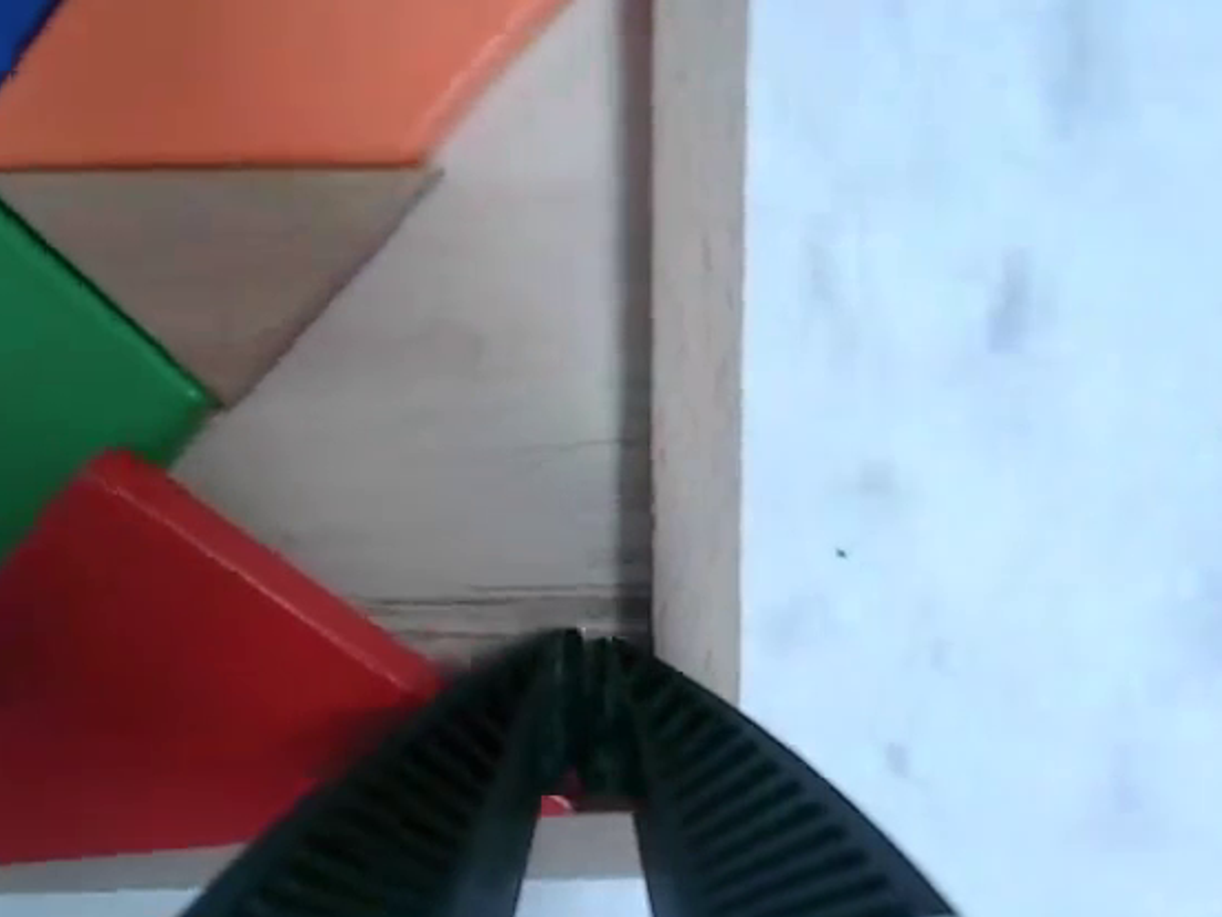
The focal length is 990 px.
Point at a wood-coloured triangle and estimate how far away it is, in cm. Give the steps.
Position in the image: (217, 253)
Opposite edges: (208, 168), (210, 394)
Apparent size = sqrt((210 - 208)**2 + (394 - 168)**2) = 226 px
True size ~ 2.5 cm
Distance from the camera = focal length * true size / apparent size = 990 * 2.5 / 226 = 11.0 cm
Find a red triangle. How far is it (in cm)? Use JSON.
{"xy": [129, 688], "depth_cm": 12.5}
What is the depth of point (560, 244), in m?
0.121
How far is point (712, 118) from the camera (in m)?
0.112
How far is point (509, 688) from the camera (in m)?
0.121
